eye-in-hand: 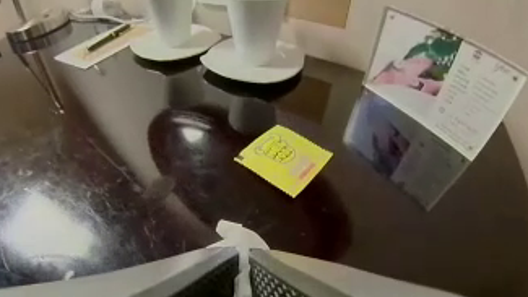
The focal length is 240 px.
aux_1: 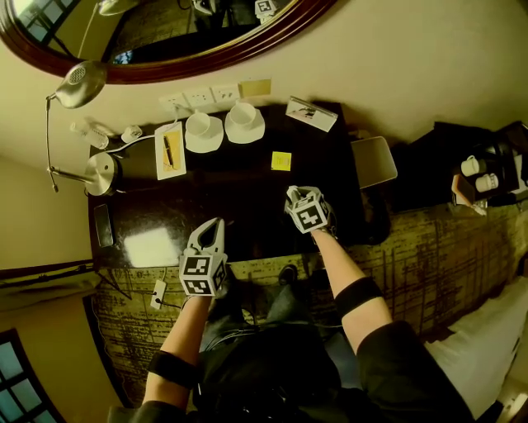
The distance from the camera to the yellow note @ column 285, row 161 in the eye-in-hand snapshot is 21.3 centimeters.
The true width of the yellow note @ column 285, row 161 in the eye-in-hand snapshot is 6.5 centimeters.
